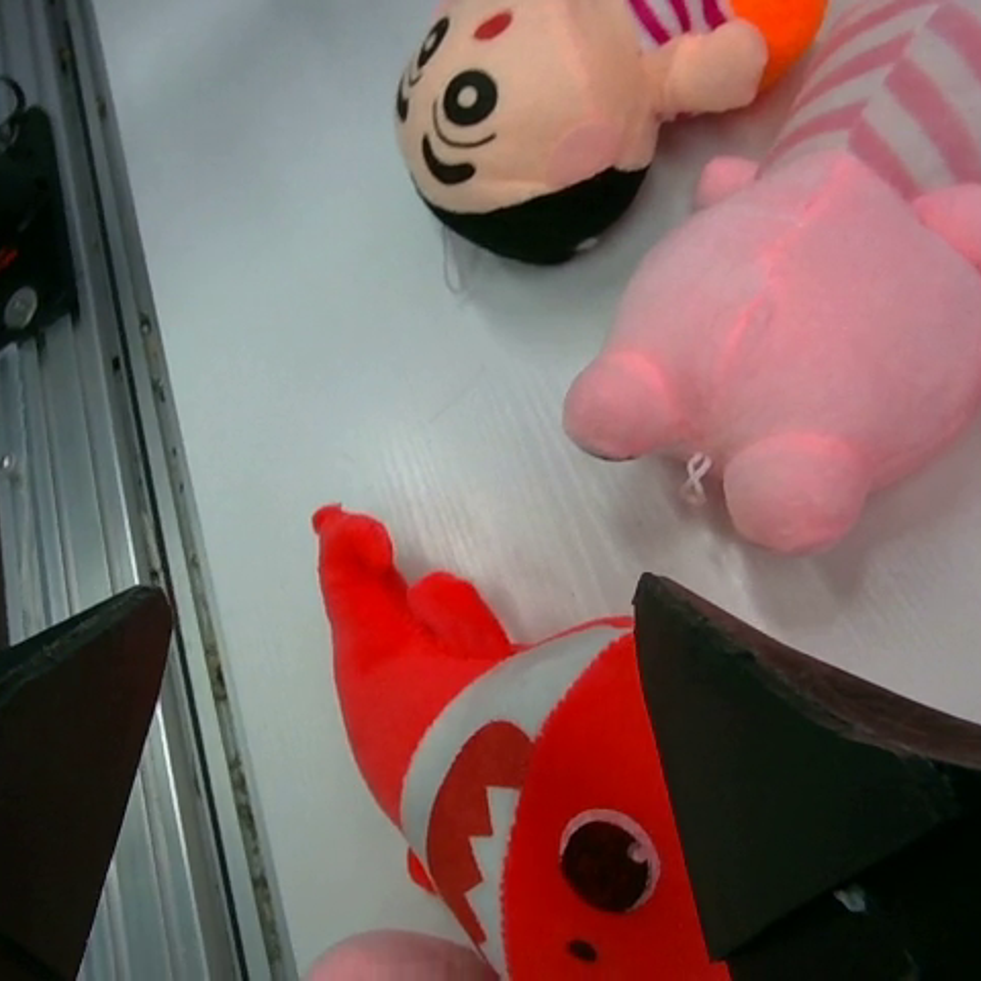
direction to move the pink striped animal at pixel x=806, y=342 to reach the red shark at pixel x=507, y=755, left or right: left
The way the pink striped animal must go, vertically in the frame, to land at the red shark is down.
